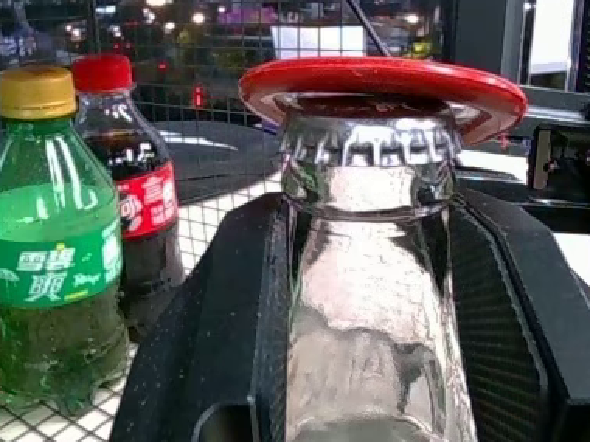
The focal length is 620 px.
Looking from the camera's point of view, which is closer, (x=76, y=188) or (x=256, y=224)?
(x=256, y=224)

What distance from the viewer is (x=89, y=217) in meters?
0.271

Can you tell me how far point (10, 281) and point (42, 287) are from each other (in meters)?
0.013

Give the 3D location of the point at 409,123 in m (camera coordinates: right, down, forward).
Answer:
(0.017, -0.014, 0.089)

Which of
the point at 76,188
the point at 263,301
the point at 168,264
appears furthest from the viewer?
the point at 168,264

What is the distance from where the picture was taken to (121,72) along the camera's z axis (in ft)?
1.062

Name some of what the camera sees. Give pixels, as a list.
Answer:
- clear glass (367, 292)

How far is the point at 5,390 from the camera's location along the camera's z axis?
0.300 m

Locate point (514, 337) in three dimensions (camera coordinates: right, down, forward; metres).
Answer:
(0.025, 0.013, 0.070)

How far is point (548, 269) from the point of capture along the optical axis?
0.076 m

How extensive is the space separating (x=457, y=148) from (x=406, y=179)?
0.038 feet

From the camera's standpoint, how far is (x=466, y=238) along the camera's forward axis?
0.094 metres

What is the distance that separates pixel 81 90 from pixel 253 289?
0.892 ft

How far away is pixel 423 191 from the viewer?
0.303 ft

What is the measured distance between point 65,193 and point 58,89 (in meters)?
0.044

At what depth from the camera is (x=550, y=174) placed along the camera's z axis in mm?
169

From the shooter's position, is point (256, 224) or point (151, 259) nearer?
point (256, 224)

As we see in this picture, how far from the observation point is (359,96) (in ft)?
0.309
